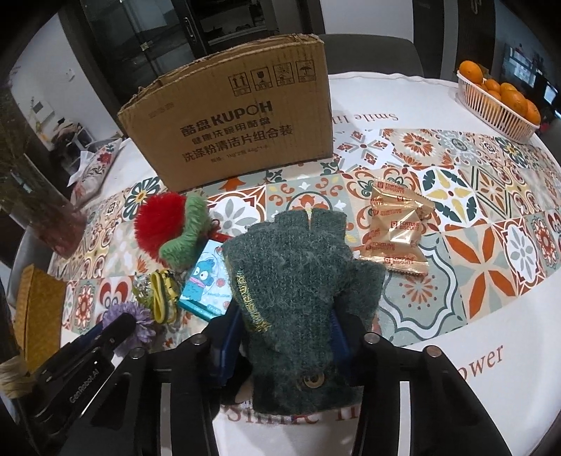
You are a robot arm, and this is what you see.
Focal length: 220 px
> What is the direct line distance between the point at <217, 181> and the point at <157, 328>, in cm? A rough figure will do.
approx. 20 cm
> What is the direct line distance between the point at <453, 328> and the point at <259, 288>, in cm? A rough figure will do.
approx. 18 cm
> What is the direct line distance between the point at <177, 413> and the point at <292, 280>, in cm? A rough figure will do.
approx. 8 cm
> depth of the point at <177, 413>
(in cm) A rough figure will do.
approx. 4 cm
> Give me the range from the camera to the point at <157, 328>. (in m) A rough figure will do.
approx. 0.19 m
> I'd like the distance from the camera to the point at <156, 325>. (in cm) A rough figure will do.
approx. 19 cm
